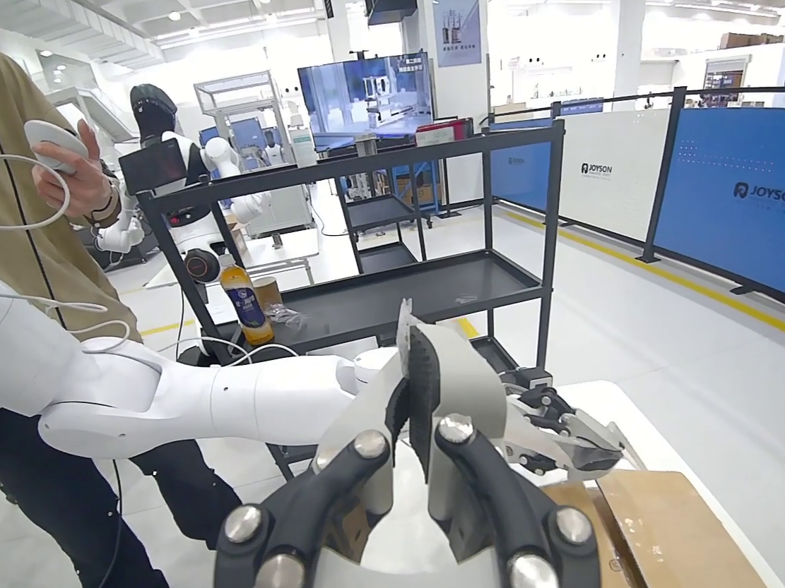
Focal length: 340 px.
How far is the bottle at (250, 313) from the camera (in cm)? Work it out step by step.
Real span ≈ 18.0 cm
Endpoints: (228, 266), (264, 344)
Apparent span = √((264 − 228)² + (344 − 266)²) = 86 px
Depth = focal length × real span / apparent span = 340 × 18.0 / 86 = 71.2 cm
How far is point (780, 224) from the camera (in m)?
1.61
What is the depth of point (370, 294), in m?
0.90
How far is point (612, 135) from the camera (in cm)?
233.9
